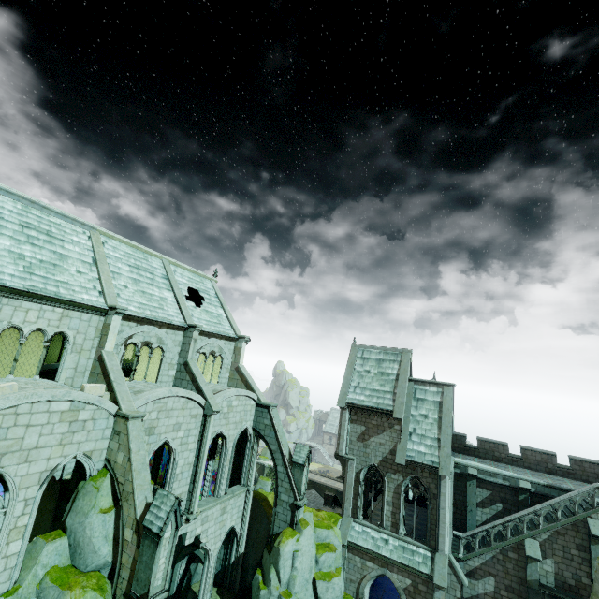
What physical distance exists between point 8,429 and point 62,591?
639 cm

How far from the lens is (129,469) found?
43.2ft

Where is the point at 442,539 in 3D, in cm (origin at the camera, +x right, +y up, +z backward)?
(989, -1663, -2075)

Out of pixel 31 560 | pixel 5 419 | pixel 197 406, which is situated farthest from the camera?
pixel 197 406

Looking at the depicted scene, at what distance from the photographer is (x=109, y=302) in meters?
17.4

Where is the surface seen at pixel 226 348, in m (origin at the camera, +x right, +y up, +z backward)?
(-6.36, -4.31, -26.28)

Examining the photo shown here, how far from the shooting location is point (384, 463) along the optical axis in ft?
78.5

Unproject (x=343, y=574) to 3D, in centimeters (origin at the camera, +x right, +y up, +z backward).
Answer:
(332, -2054, -2239)

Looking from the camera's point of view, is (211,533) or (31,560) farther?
(211,533)

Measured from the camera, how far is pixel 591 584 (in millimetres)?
17781

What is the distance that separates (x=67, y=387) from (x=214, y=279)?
18319mm

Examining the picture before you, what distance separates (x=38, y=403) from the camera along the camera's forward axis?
1189 cm

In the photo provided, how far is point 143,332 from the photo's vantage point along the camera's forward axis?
19484mm

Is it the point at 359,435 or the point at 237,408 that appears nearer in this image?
the point at 237,408

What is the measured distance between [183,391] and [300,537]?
12683 millimetres

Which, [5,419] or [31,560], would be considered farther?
[31,560]

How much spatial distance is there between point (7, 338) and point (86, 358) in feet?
31.7

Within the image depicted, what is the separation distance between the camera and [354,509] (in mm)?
24109

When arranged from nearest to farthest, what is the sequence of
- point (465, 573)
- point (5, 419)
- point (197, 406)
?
point (5, 419) < point (197, 406) < point (465, 573)

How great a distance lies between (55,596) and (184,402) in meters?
8.79

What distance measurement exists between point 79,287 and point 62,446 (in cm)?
836

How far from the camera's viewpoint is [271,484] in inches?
2088

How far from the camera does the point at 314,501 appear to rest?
178ft
